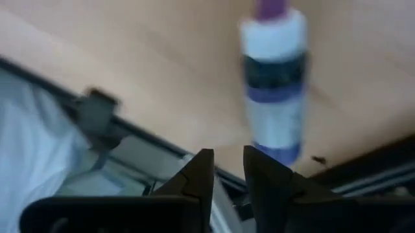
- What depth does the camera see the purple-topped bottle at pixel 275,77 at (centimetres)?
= 9.8
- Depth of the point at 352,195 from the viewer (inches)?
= 6.6
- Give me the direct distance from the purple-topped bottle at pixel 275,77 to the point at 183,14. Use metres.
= 0.062
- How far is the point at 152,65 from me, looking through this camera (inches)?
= 5.6
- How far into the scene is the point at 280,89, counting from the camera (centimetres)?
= 10.2
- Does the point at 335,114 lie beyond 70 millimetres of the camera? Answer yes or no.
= Yes
